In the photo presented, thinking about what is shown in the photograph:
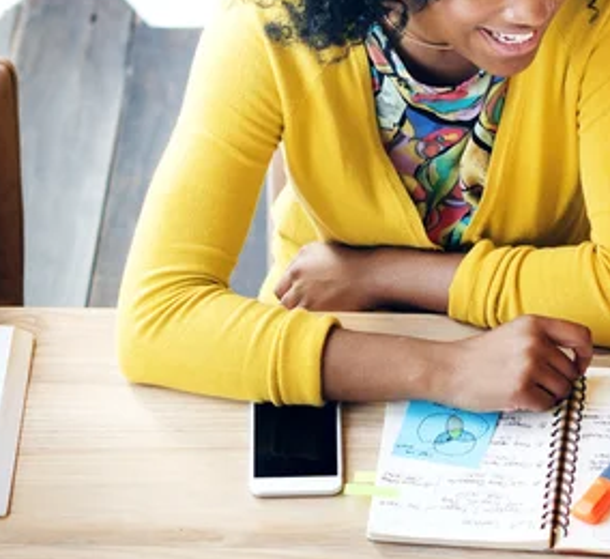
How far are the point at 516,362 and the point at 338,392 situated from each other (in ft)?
0.51

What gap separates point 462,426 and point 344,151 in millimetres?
337

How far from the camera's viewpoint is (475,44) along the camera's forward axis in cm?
161

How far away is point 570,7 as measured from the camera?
1.68m

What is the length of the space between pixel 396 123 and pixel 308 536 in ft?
1.54

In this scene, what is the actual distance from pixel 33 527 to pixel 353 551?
0.86ft

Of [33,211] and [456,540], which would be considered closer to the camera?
[456,540]

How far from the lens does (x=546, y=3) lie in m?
1.56

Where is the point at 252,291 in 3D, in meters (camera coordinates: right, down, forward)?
(-0.08, 0.02, 2.66)

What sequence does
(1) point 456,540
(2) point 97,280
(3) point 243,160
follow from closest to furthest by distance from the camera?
(1) point 456,540 < (3) point 243,160 < (2) point 97,280

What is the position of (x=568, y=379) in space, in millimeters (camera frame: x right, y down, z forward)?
(224, 85, 1546)

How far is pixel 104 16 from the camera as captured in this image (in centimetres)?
313

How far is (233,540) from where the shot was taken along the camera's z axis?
1.48 meters

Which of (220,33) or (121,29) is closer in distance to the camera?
(220,33)

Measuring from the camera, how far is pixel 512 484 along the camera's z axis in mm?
1493

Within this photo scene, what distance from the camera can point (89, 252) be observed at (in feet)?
9.06

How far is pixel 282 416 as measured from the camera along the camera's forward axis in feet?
5.18

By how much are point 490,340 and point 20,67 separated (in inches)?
64.7

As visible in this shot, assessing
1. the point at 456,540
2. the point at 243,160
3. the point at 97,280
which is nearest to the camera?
the point at 456,540

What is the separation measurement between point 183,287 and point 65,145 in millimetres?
1308

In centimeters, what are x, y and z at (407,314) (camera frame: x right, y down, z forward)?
(9, 3, 167)

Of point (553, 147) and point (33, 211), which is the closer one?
point (553, 147)

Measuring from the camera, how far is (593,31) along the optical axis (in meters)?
1.68
